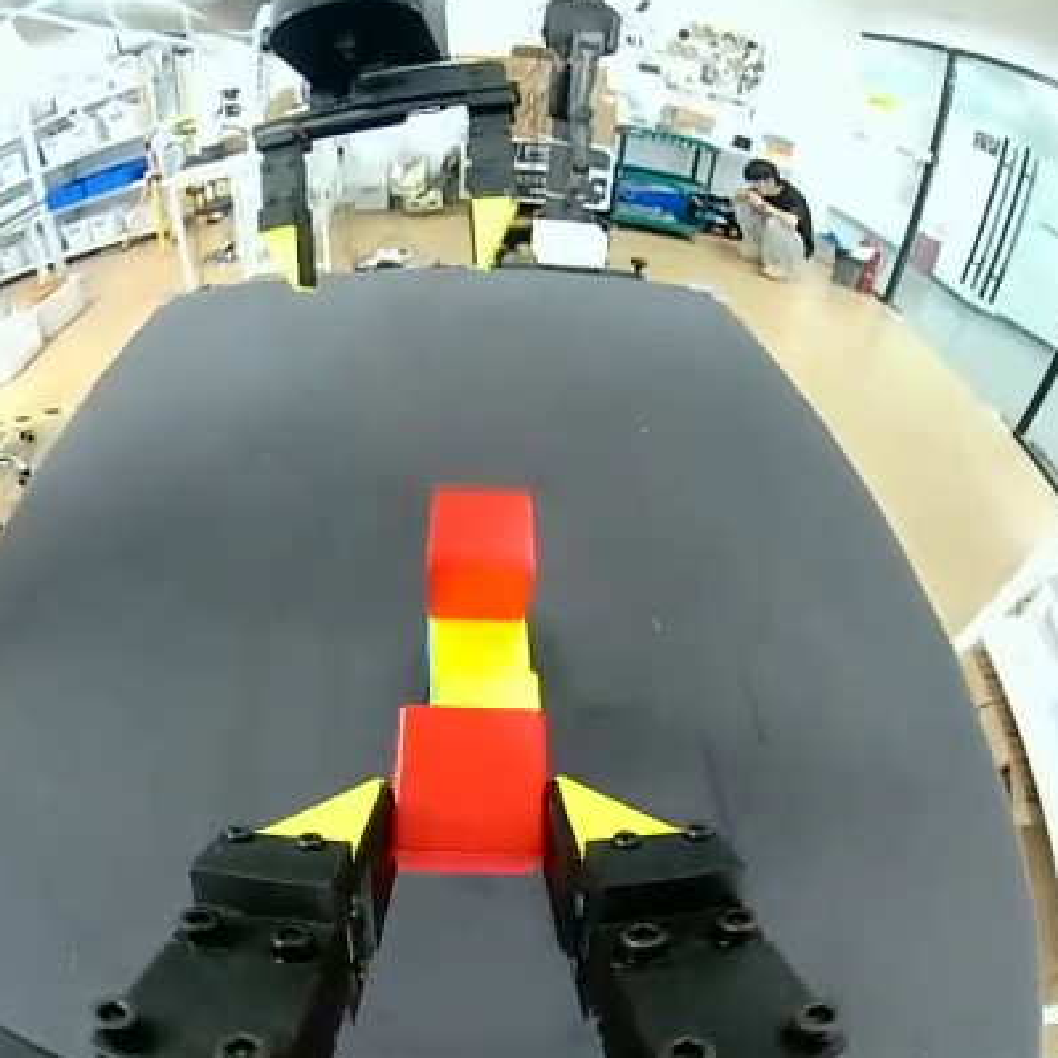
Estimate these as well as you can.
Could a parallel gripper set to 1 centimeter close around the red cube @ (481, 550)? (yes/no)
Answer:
No
